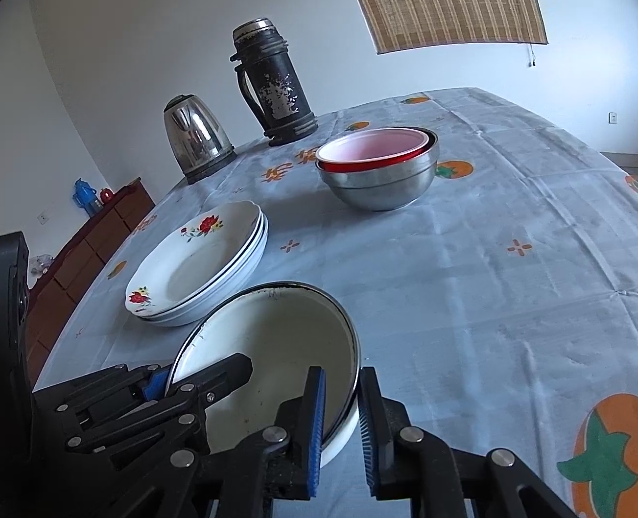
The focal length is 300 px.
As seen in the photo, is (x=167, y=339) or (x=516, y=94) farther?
(x=516, y=94)

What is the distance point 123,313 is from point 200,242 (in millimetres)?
159

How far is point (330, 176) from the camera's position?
27.9cm

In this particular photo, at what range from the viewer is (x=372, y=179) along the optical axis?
0.254 meters

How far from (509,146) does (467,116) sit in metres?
0.185

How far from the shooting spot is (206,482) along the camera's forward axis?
0.057 m

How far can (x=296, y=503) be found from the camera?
12.0cm

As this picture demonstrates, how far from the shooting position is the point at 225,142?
77.4 cm

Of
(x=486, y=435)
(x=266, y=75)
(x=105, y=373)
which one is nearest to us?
(x=486, y=435)

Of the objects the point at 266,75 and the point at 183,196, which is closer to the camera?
the point at 266,75

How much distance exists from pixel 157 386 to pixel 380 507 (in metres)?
0.133

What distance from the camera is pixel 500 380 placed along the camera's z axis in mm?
134

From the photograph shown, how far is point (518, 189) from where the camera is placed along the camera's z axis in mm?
259

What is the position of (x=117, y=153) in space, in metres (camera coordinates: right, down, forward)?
(-1.804, -1.011, 2.145)

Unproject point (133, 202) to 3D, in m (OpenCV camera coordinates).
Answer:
(-1.601, -0.537, 2.227)

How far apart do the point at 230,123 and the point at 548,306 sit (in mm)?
2203

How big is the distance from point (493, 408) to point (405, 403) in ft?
0.163

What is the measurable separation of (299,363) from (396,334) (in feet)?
0.230

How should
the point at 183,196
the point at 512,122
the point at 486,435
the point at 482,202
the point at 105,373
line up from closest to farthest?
the point at 486,435 < the point at 105,373 < the point at 482,202 < the point at 512,122 < the point at 183,196

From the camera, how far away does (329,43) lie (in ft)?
4.997

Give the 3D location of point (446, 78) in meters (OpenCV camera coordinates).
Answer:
(0.776, -1.184, 1.544)

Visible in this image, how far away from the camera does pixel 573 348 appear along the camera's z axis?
125 mm

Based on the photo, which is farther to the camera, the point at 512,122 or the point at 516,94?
the point at 516,94
